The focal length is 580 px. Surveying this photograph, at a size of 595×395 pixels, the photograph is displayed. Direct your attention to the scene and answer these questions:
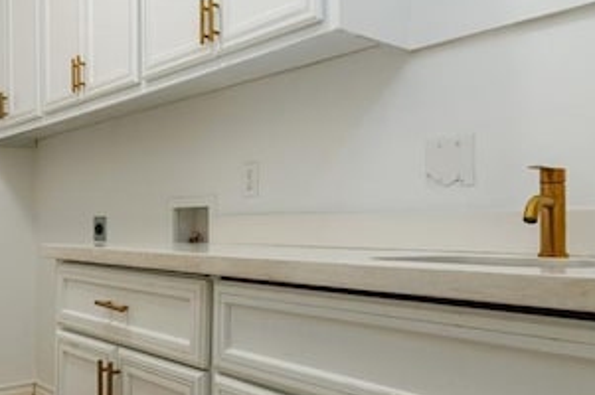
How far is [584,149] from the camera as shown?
1.30m

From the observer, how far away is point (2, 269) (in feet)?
9.25

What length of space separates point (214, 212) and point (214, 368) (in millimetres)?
994

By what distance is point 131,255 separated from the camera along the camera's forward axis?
1.18 metres

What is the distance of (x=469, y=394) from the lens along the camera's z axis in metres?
0.75

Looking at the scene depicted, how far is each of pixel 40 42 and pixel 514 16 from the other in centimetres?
177

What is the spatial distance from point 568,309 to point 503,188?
76cm

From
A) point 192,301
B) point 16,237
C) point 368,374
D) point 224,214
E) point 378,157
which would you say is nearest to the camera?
point 368,374

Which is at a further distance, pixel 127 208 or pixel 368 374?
pixel 127 208

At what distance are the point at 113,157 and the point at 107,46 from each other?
626mm

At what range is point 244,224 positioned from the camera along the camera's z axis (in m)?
1.87

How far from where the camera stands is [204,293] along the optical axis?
1.06 meters

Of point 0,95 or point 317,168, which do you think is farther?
point 0,95

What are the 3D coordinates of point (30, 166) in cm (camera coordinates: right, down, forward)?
(-146, -17, 298)

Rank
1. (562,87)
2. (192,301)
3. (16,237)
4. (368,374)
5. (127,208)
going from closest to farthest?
(368,374), (192,301), (562,87), (127,208), (16,237)

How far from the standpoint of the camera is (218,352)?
40.7 inches

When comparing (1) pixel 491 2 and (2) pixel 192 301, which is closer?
(2) pixel 192 301

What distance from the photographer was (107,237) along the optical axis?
2.46 metres

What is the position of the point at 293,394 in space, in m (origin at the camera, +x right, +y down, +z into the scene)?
(-0.01, 0.32, 0.93)

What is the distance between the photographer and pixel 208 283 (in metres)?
1.06

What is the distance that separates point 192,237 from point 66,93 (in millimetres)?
746

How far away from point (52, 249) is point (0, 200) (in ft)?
5.58

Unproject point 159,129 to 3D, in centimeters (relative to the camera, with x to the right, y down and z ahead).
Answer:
(-55, -26, 223)
